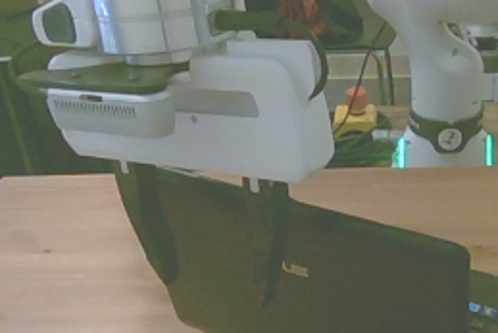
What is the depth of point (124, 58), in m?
0.436
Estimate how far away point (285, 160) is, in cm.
42.3
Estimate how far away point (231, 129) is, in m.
0.433
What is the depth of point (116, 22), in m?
0.407
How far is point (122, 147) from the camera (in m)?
0.484
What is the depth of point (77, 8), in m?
0.424
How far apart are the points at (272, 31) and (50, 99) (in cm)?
17.4
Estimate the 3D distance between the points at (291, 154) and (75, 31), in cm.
14.7
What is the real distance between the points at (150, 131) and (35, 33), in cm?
9.1
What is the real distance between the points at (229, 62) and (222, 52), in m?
0.008
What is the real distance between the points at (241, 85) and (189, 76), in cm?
3.5
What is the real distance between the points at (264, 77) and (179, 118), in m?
0.072
